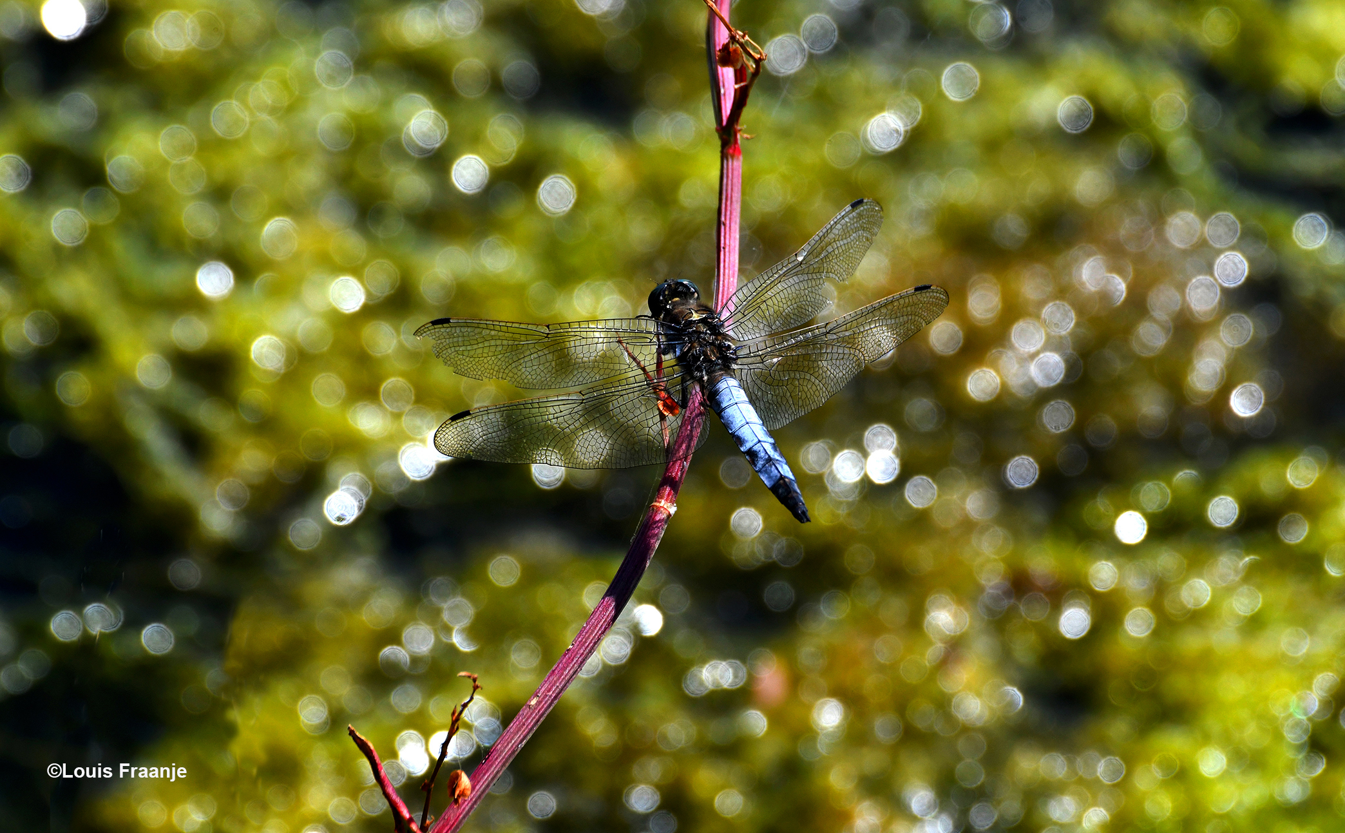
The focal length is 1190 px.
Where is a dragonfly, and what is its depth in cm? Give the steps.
Pixel: (678, 357)
Opposite edges: (440, 426), (944, 300)
Apparent span = sqrt((944 - 440)^2 + (426 - 300)^2) = 520 px
Physical span ≈ 7.2 cm
Distance = focal length * physical span / apparent span = 1190 * 7.2 / 520 = 16.5 cm
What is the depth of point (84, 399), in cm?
20.7
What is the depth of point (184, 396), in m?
0.210
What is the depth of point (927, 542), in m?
0.216
